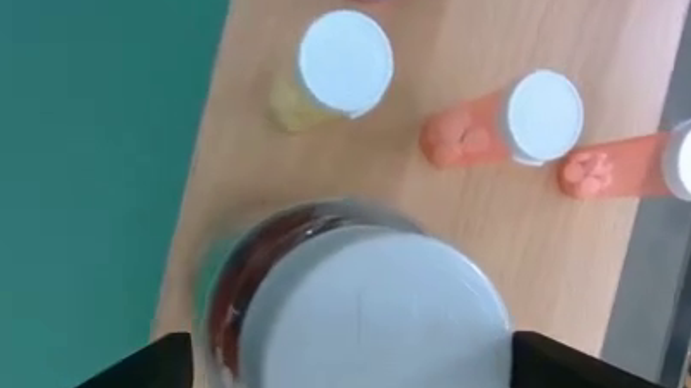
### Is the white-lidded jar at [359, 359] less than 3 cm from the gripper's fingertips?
yes

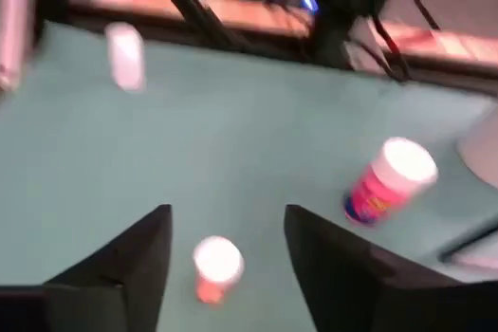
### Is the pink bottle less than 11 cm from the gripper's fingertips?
no

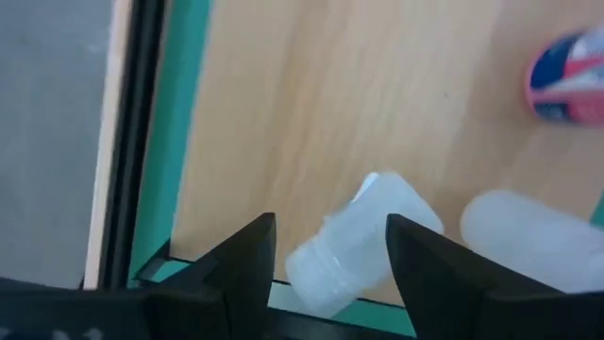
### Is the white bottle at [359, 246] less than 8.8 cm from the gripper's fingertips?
yes

